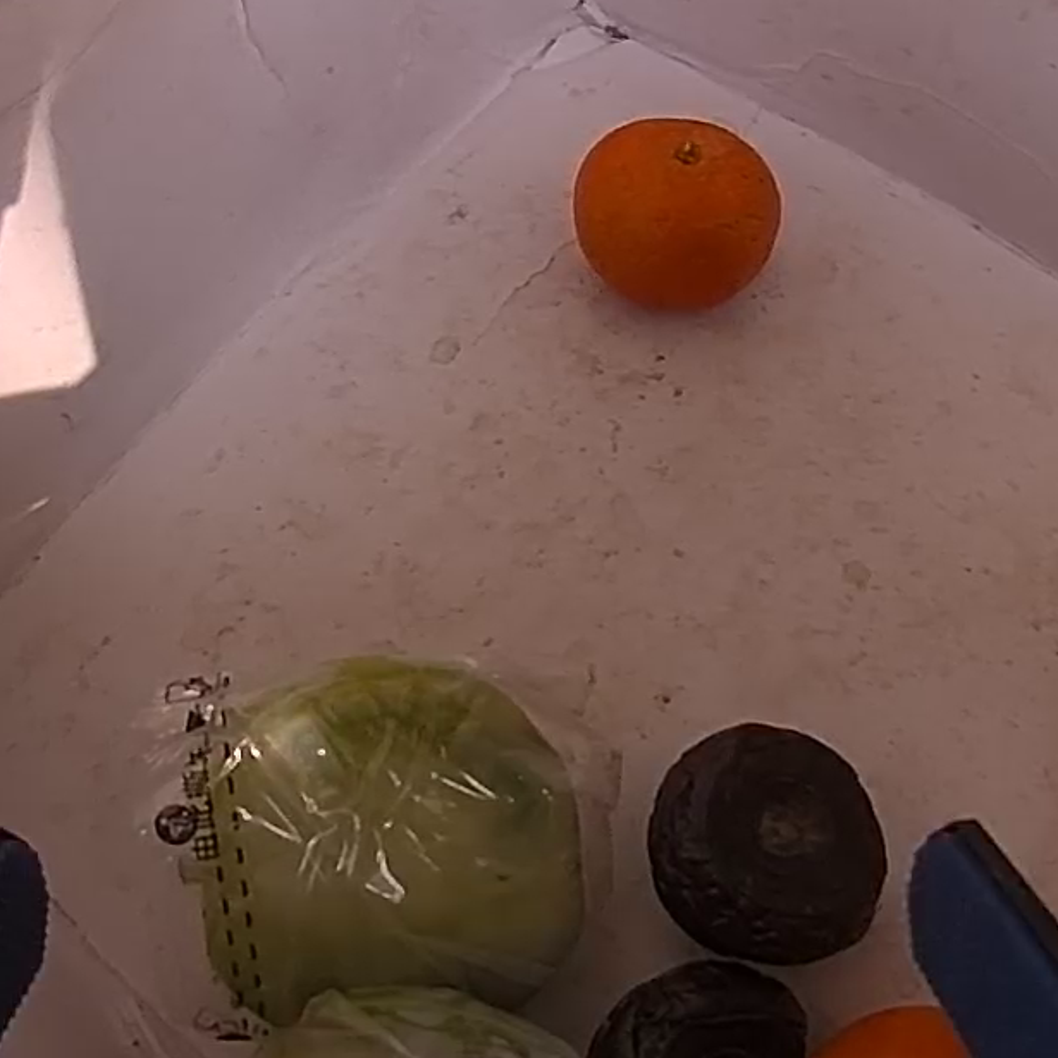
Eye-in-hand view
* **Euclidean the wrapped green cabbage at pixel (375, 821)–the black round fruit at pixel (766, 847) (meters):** 0.058
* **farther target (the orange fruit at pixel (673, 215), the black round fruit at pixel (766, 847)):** orange fruit
